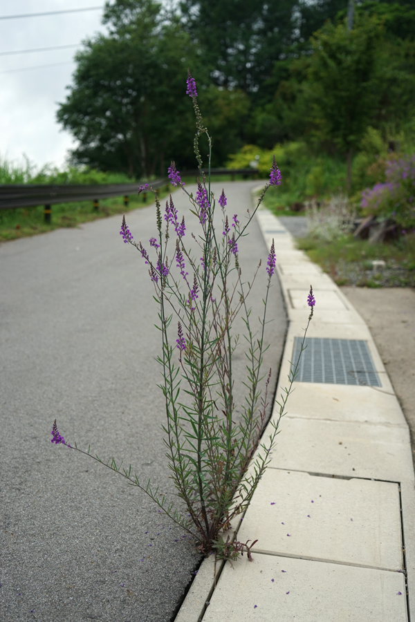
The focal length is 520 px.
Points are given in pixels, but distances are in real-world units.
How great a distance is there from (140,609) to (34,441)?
1477mm

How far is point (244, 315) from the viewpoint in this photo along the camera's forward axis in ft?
19.2

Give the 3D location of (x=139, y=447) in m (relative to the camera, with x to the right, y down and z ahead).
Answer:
(-0.41, 0.82, 3.11)

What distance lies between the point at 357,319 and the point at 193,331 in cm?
377

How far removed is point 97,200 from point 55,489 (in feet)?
46.1

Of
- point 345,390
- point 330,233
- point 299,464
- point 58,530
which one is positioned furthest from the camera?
point 330,233

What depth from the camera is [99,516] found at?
2469 millimetres

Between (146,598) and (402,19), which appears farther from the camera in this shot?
(402,19)

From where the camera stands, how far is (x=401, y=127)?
19.5 m

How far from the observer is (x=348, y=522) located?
2393mm

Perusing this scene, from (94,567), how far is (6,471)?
946mm

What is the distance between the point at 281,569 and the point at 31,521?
3.84 ft

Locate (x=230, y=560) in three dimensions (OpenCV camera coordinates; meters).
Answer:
(0.10, 1.05, 2.18)

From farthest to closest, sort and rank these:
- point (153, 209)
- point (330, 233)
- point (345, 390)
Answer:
point (153, 209) → point (330, 233) → point (345, 390)

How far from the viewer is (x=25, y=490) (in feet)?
8.75

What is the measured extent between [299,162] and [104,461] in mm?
23019

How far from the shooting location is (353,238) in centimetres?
1088

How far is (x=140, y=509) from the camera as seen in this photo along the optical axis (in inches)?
100

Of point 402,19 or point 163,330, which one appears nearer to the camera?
point 163,330

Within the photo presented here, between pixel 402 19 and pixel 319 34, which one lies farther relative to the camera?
pixel 402 19

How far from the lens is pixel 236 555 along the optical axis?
2160 mm

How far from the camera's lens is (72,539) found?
231 cm

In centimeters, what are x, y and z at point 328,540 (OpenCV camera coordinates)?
(53, 101, 228)
